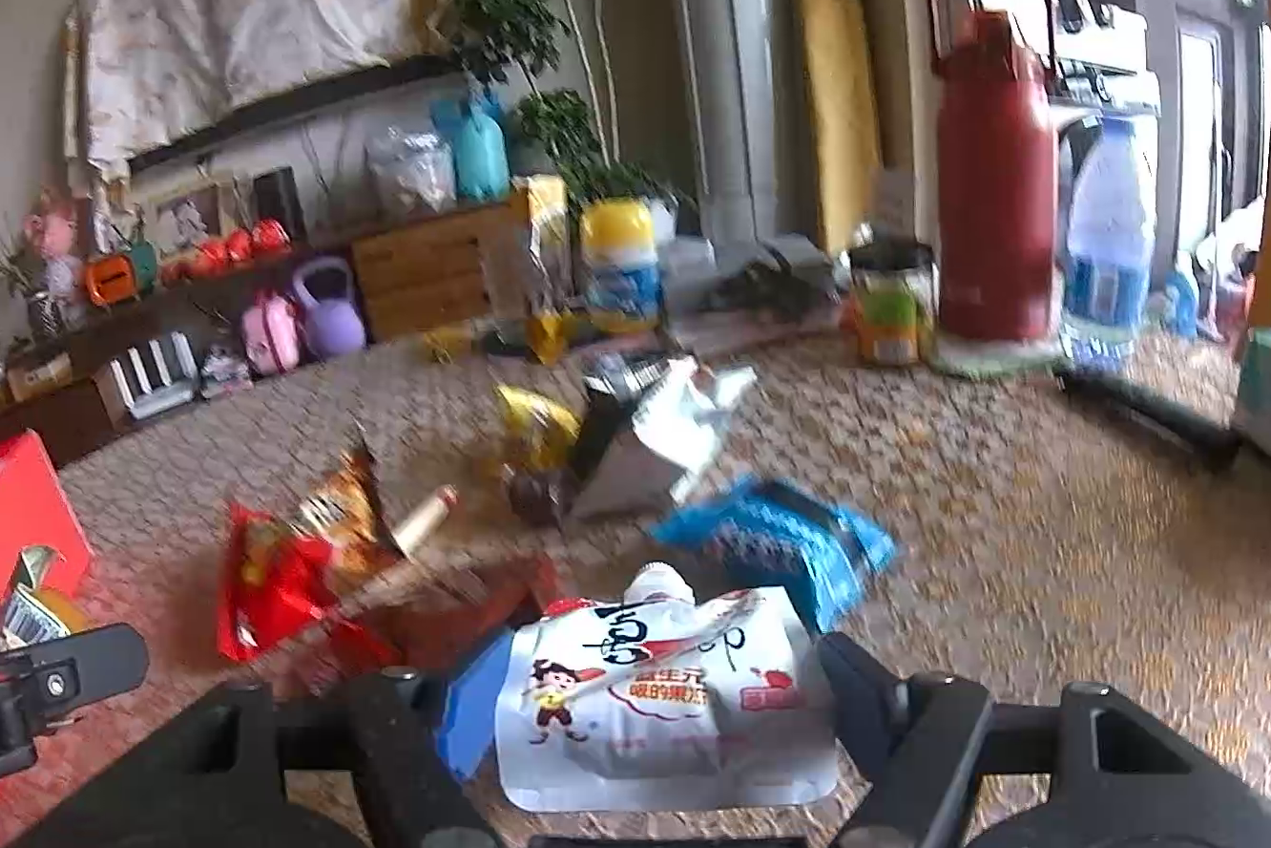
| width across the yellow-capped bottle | 5.8 centimetres |
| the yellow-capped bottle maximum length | 11.0 centimetres |
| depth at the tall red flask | 43.5 centimetres |
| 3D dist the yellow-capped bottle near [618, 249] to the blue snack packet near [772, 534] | 34.3 centimetres |
